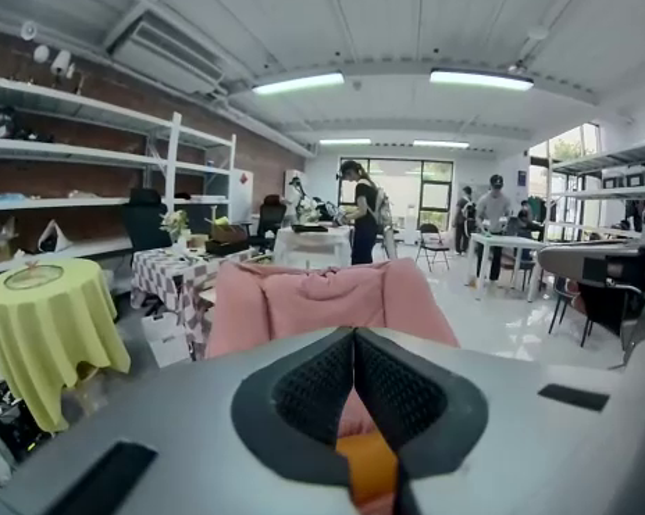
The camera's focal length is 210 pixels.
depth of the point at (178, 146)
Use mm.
It's roughly 2459 mm from the lens.
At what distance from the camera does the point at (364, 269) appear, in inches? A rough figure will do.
It's about 27 in away.
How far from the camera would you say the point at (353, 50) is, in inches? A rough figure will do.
67 in from the camera.
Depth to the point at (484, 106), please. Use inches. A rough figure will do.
91 in from the camera.
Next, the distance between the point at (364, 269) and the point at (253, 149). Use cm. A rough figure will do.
Somewhere around 427 cm.
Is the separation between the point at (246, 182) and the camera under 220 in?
Yep
